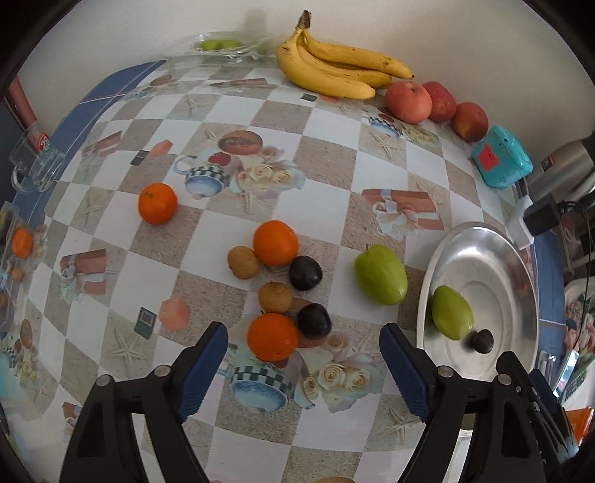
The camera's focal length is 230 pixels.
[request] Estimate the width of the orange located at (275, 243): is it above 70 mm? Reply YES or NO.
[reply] NO
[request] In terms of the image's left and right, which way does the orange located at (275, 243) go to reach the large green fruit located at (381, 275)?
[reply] right
